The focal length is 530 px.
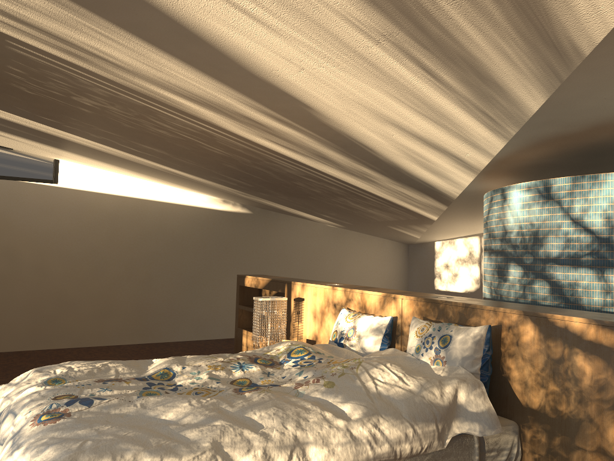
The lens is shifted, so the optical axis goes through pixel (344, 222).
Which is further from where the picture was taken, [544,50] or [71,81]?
[71,81]

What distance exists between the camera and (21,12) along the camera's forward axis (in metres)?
2.63

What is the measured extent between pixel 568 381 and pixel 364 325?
1350 mm

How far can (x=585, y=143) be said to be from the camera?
11.3 ft

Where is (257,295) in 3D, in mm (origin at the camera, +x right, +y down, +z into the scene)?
(-941, 786, 5758)

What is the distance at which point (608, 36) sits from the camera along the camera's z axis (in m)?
2.03

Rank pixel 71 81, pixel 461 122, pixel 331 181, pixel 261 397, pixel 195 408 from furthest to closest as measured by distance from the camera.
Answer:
pixel 331 181
pixel 71 81
pixel 461 122
pixel 261 397
pixel 195 408

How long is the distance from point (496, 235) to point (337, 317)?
1310mm

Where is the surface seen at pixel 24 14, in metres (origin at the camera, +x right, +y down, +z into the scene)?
(-1.60, -1.04, 2.65)

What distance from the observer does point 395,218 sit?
6.79m

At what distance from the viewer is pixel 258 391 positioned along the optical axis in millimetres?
2293

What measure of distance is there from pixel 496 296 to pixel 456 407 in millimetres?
1687

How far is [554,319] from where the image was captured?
2.35 m

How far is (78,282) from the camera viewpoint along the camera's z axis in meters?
6.51

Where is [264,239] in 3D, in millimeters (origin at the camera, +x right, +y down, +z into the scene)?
(-1171, 254, 7819)

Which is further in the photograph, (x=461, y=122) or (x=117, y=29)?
(x=461, y=122)

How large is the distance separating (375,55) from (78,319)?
5.61 meters

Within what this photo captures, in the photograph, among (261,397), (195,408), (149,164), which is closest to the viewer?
(195,408)

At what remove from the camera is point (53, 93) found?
387 cm

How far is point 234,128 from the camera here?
4002mm

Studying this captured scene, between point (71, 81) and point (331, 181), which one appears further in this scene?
point (331, 181)

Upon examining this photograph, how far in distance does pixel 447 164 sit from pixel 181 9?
2.32m

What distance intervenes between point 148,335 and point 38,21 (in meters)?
5.00
